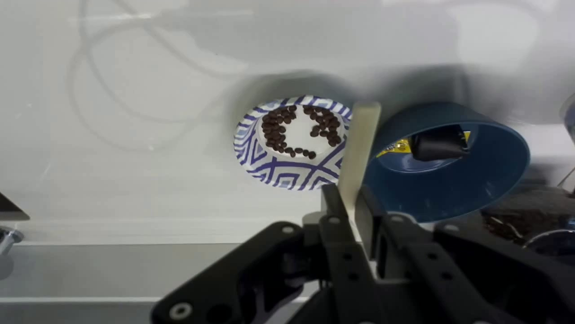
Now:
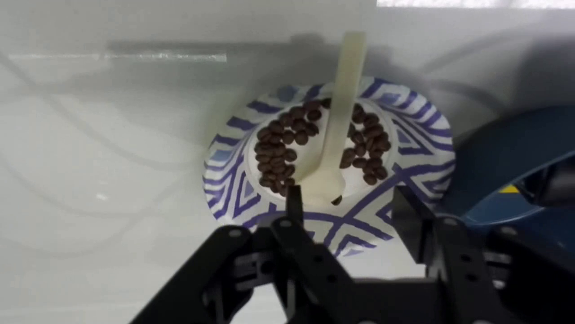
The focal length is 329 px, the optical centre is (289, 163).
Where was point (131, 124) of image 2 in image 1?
[195, 114]
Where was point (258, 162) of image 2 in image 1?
[264, 133]
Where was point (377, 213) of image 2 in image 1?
[335, 163]
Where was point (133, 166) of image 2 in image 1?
[196, 135]
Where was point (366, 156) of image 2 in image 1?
[327, 130]
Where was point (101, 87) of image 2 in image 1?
[181, 96]
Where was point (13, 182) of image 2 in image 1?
[133, 143]
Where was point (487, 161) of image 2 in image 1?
[384, 135]
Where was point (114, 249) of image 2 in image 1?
[184, 183]
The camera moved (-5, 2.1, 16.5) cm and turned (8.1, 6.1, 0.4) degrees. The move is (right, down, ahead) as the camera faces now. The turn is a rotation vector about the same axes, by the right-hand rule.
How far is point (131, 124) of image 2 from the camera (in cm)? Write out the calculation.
In image 1: (195, 114)
Lens distortion: small
Corrected for the turn = (195, 114) rotated by (-8.1, -6.1, -0.4) degrees = (157, 161)
Shift in y = 161 − 124 = 37 px
Pixels from centre = 161 − 163 = -2 px
Depth = (focal length × move down − pixels from centre × move ahead) / shift = (329 × 2.1 − (-2) × 16.5) / 37 = (690.9 − (-33)) / 37 = 723.9 / 37 = 19.6 cm
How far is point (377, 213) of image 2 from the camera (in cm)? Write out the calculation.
In image 1: (335, 163)
Lens distortion: small
Corrected for the turn = (335, 163) rotated by (-8.1, -6.1, -0.4) degrees = (300, 209)
Shift in x = 300 − 377 = -77 px
Pixels from centre = 300 − 289 = 11 px
Depth = (focal length × move right − pixels from centre × move ahead) / shift = (329 × (-5) − 11 × 16.5) / (-77) = (-1645 − 181.5) / (-77) = -1826.5 / (-77) = 23.7 cm
